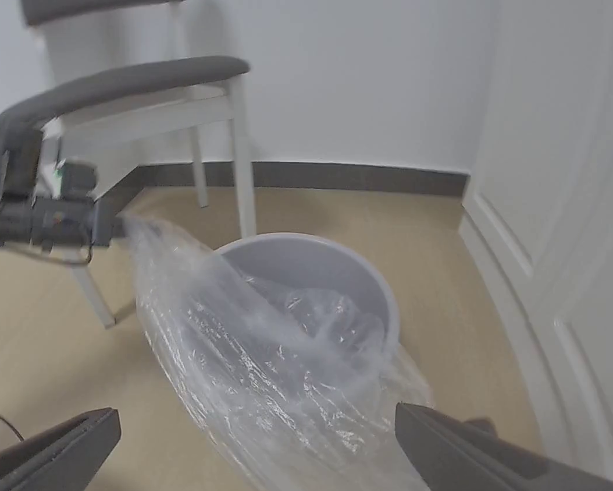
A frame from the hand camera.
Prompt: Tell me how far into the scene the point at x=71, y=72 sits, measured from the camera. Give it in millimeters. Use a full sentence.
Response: In this image, the depth of the point at x=71, y=72 is roughly 570 mm.

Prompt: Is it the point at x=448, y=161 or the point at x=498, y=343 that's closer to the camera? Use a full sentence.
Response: Checking the point at x=448, y=161 against the point at x=498, y=343, the one with less depth is the point at x=498, y=343.

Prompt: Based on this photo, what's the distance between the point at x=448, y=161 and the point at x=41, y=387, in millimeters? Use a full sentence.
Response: The distance of the point at x=448, y=161 from the point at x=41, y=387 is about 1223 mm.

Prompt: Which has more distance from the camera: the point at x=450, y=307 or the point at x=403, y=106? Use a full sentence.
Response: Of the point at x=403, y=106 and the point at x=450, y=307, the more remote from the camera is the point at x=403, y=106.

